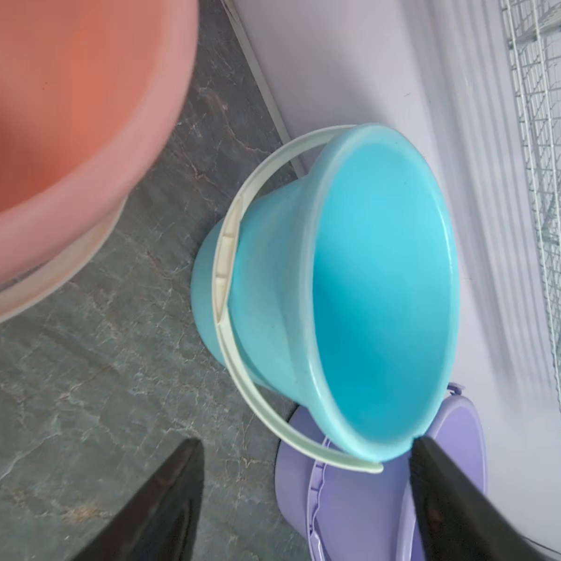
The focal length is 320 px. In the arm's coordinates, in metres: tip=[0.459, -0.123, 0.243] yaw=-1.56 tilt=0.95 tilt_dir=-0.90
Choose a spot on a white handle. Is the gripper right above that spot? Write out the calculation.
White handle: pixel (229, 232)
Where the gripper would land: (88, 359)
Offset right in the image ≈ 0.053 m
Offset up in the image ≈ 0.086 m
Image right, in the arm's axes = (cos(yaw), sin(yaw)) = (cos(-1.56), sin(-1.56)) = (0.011, -1.000)
Image up, in the arm's axes = (-sin(yaw), cos(yaw)) = (1.000, 0.011)
Move = offset right · image right + offset up · image up = 0.053 · (0.011, -1.000) + 0.086 · (1.000, 0.011) = (0.087, -0.052) m
Goal = tip + move = (0.459, -0.123) + (0.087, -0.052) = (0.546, -0.175) m
Distance to move = √(0.087² + (-0.052)²) = 0.101 m
Lined up (within 0.02 m)? 0.101 ≥ 0.02, so no
